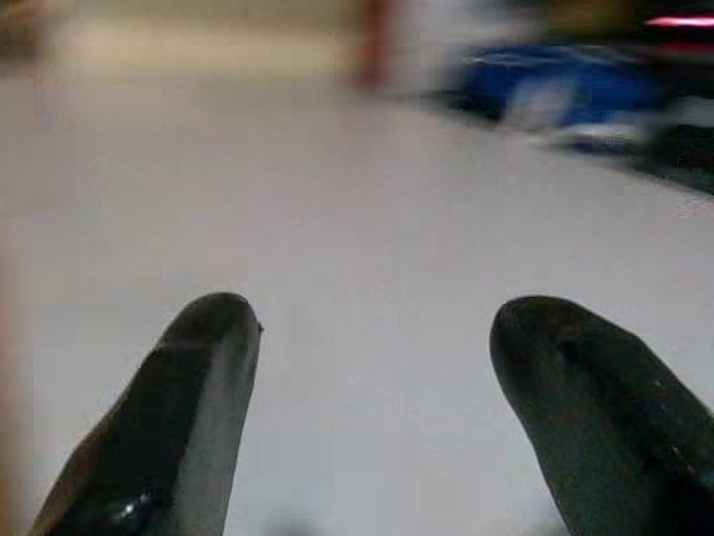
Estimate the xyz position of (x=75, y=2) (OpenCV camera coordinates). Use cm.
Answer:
(-43.9, -41.4, 83.0)

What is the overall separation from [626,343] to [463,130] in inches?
26.34

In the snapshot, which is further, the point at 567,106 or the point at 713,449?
the point at 567,106

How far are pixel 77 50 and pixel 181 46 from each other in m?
0.18

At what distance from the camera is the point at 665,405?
0.214 ft

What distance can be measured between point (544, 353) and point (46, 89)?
906 mm

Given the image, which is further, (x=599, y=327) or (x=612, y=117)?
(x=612, y=117)

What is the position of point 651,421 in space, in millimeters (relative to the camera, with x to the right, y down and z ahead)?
(34, 18, 64)

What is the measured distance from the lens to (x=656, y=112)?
2.909 ft

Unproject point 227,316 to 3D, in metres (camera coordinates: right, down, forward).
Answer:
(-0.020, 0.008, 0.084)

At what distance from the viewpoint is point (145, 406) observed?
6.3cm

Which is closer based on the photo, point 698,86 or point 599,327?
point 599,327

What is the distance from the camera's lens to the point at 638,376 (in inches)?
2.73

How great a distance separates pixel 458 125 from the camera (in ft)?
2.39

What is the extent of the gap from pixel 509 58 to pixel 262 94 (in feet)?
1.36

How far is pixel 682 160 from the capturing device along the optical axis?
909 mm

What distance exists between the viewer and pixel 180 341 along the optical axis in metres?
0.07

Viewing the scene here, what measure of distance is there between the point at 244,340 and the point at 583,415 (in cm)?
5.3

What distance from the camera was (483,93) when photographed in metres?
0.92

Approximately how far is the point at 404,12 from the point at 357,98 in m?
0.33

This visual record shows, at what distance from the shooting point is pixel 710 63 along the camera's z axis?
0.90 metres
